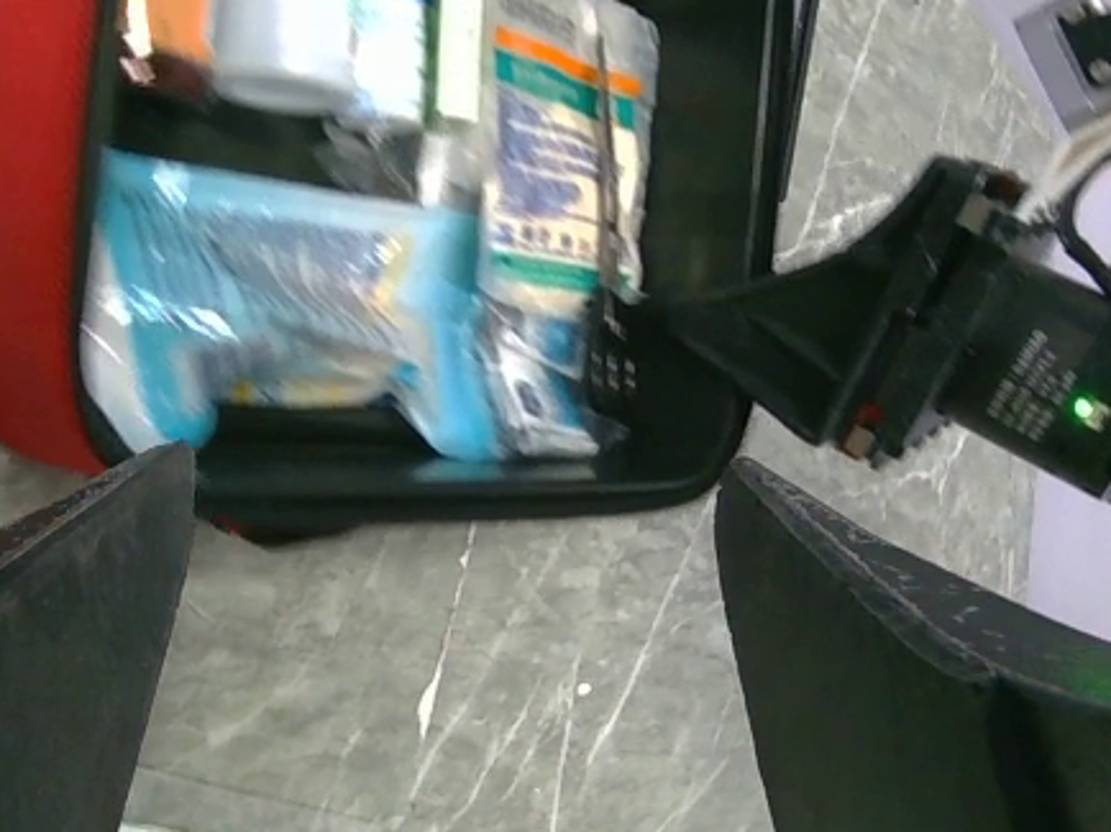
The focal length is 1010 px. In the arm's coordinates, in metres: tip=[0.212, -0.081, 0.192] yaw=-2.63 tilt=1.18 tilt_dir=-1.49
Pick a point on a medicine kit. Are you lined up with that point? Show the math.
Medicine kit: at (398, 39)
Spot straight below the gripper: (28, 462)
Error right in the picture ≈ 0.087 m
Error up in the picture ≈ 0.133 m
Picture right, in the arm's axes = (cos(yaw), sin(yaw)) = (cos(-2.63), sin(-2.63)) = (-0.872, -0.490)
Picture up, in the arm's axes = (-sin(yaw), cos(yaw)) = (0.490, -0.872)
Move = error right * picture right + error up * picture up = 0.087 * (-0.872, -0.490) + 0.133 * (0.490, -0.872) = (-0.011, -0.159) m
New position = tip + move = (0.212, -0.081) + (-0.011, -0.159) = (0.201, -0.240) m
Length of the move = sqrt((-0.011)^2 + (-0.159)^2) = 0.159 m
Lined up (within 0.02 m)? 0.159 >= 0.02, so no
